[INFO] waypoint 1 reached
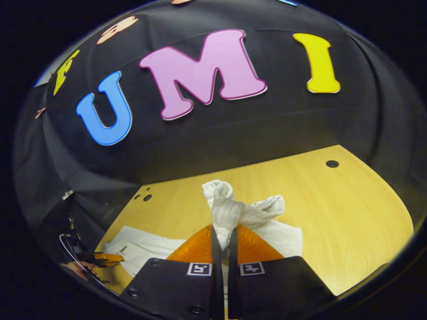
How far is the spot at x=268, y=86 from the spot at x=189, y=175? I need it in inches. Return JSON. {"answer_in": 21.9}
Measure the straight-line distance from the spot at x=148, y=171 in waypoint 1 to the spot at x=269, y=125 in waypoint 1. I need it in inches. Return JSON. {"answer_in": 24.0}
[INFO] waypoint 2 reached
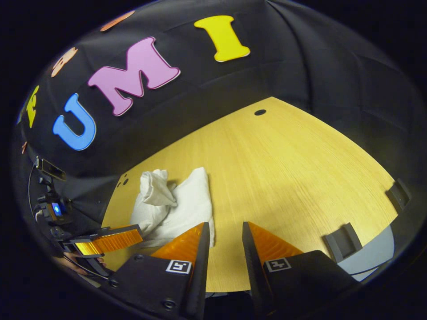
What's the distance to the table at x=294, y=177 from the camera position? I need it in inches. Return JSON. {"answer_in": 10.3}
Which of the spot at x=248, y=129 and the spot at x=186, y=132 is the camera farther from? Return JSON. {"answer": "spot at x=186, y=132"}
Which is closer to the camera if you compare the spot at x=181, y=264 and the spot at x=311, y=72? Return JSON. {"answer": "spot at x=181, y=264"}
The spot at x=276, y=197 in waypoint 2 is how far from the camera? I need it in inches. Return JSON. {"answer_in": 9.9}
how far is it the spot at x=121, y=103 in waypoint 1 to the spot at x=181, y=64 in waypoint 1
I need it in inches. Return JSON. {"answer_in": 11.3}
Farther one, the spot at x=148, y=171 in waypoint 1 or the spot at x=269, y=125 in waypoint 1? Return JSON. {"answer": "spot at x=148, y=171 in waypoint 1"}
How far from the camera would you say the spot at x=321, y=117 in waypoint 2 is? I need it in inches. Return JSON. {"answer_in": 21.4}
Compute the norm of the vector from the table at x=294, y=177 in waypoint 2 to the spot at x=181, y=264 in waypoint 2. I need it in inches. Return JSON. {"answer_in": 10.8}
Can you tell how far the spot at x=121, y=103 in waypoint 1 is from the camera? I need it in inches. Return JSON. {"answer_in": 17.1}
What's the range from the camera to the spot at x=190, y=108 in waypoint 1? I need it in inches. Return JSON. {"answer_in": 17.9}
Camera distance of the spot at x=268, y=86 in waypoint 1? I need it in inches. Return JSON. {"answer_in": 14.9}
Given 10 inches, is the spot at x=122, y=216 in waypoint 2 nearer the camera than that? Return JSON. {"answer": false}
